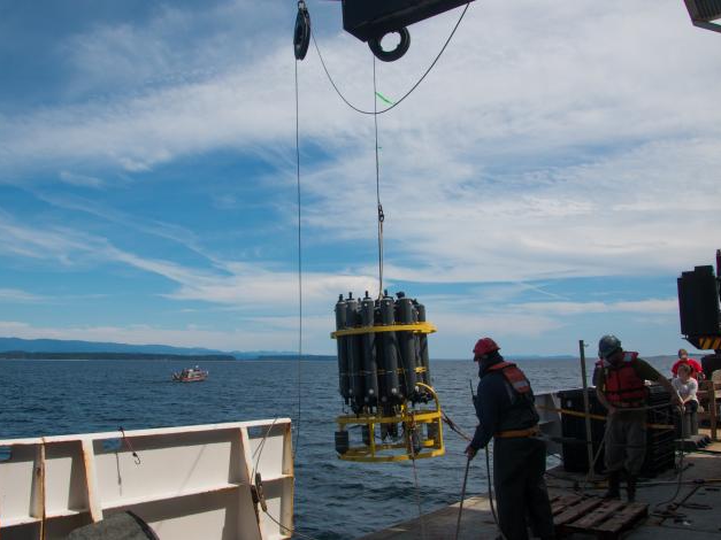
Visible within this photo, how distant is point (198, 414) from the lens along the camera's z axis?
49.5 m

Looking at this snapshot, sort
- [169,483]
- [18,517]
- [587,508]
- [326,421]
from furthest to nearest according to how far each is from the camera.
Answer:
[326,421] > [587,508] > [169,483] > [18,517]

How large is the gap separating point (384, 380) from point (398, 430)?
805mm

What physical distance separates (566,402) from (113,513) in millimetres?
6826

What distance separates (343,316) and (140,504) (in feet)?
10.5

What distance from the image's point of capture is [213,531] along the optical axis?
5841 mm

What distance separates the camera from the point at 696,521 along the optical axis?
684 cm

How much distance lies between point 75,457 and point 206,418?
42000 millimetres

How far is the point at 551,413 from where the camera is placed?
33.0ft

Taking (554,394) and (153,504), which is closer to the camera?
(153,504)

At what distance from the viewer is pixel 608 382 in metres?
7.98

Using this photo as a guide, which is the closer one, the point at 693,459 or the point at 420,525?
the point at 420,525

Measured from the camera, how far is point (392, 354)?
24.3 feet

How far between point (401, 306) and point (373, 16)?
10.9 ft

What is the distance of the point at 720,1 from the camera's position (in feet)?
20.8

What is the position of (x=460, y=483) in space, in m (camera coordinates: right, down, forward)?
(3.06, 6.53, 19.40)

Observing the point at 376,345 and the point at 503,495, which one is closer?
the point at 503,495

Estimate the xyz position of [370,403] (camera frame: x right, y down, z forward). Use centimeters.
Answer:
(12, 158, 746)

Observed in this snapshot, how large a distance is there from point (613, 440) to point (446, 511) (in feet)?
7.37

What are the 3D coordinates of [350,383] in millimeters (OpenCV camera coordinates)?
(-126, 1360, 7577)

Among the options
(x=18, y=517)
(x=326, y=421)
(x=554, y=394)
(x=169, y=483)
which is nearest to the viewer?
(x=18, y=517)

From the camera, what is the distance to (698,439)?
11.4 m

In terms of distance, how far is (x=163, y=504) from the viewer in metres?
5.46
